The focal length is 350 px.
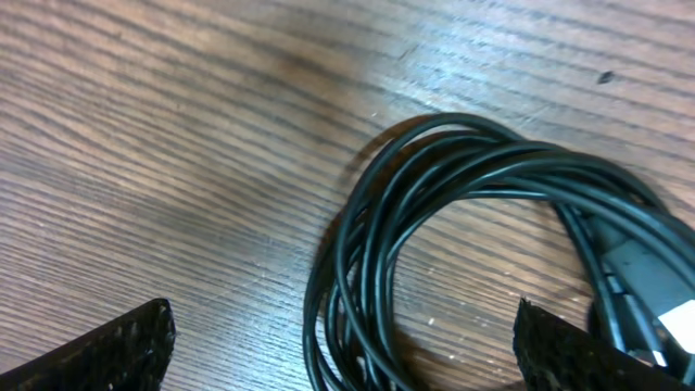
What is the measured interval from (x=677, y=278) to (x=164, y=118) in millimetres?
191

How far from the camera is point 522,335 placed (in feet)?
0.30

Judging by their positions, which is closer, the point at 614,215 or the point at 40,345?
the point at 614,215

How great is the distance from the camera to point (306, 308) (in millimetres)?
142

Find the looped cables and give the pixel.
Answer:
(456, 206)

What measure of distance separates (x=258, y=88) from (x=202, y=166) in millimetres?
36

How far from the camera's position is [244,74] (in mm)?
124

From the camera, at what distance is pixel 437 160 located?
126 millimetres

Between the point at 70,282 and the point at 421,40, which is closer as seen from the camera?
the point at 421,40

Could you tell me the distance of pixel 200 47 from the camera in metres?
0.12

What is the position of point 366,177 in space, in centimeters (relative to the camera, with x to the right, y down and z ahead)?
(0.6, -0.7, 12.9)

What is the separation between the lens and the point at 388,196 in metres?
0.13

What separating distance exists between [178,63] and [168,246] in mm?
69

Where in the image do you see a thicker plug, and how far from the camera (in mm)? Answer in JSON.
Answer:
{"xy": [641, 272], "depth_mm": 126}

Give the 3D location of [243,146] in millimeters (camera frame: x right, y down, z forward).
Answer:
(-39, -18, 130)

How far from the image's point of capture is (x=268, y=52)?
0.12 metres

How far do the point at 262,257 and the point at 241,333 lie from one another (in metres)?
0.04

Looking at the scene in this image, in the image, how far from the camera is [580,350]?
0.230ft
